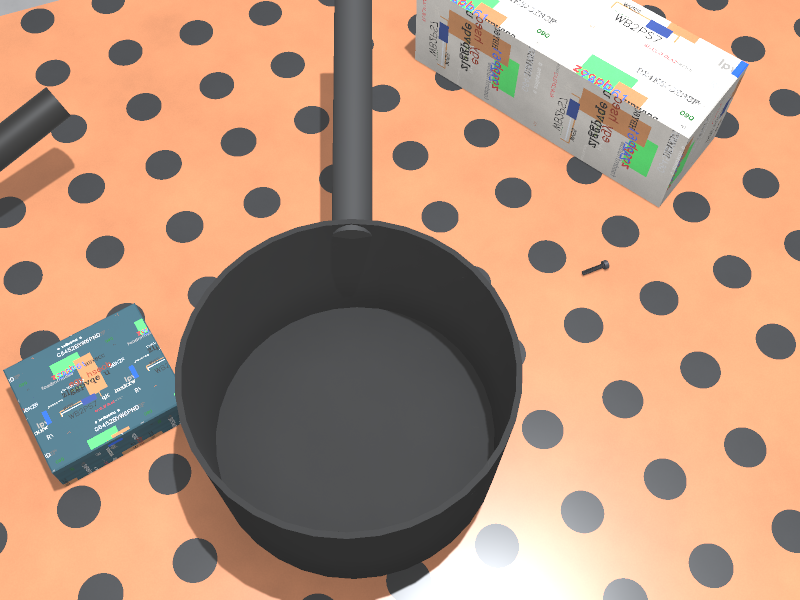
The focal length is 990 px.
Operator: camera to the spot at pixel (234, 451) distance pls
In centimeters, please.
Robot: 55.9
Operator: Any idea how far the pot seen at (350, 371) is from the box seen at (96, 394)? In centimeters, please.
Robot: 14.4
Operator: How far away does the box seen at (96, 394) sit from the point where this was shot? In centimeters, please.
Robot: 55.0
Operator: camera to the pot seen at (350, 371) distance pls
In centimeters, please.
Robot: 58.2
